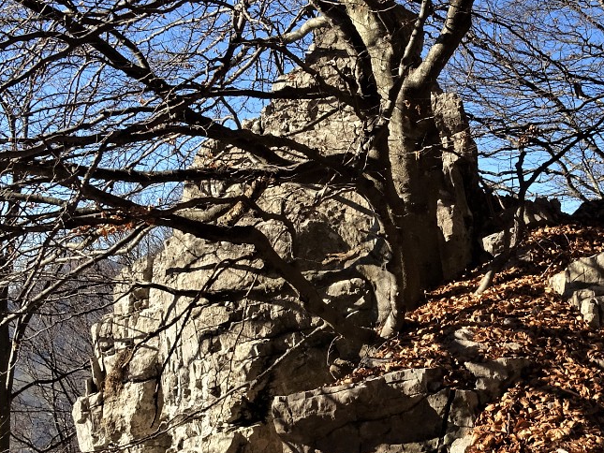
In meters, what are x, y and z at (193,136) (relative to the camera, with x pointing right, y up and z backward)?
(-0.68, 0.57, -5.32)

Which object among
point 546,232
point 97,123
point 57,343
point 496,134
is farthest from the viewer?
point 57,343

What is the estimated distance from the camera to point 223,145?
6573 millimetres

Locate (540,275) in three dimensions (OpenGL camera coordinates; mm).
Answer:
(1854, -382, -6385)

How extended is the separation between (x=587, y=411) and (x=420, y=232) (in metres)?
2.38

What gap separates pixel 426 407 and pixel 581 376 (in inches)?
39.4

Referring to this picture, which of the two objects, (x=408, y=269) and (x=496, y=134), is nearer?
(x=408, y=269)

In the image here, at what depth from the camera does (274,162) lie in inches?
237

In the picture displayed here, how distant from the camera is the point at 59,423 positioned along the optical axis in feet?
48.5

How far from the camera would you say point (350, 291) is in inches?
284

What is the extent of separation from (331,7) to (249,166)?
188 cm

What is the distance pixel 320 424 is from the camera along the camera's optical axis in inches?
203

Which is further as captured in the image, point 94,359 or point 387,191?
point 94,359

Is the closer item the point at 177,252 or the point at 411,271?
the point at 411,271

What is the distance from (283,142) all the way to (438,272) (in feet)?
6.35

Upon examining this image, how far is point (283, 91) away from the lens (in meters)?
5.92

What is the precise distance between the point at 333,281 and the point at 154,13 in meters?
3.20

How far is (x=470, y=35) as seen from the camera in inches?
324

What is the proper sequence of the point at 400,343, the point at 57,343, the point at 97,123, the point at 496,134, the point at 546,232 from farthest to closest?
the point at 57,343 → the point at 496,134 → the point at 546,232 → the point at 400,343 → the point at 97,123

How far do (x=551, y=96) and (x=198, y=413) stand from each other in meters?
5.16

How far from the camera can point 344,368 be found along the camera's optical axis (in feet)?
20.1

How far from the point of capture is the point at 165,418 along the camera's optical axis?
25.2 feet

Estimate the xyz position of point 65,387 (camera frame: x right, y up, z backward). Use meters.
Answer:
(-3.92, -2.69, -14.31)
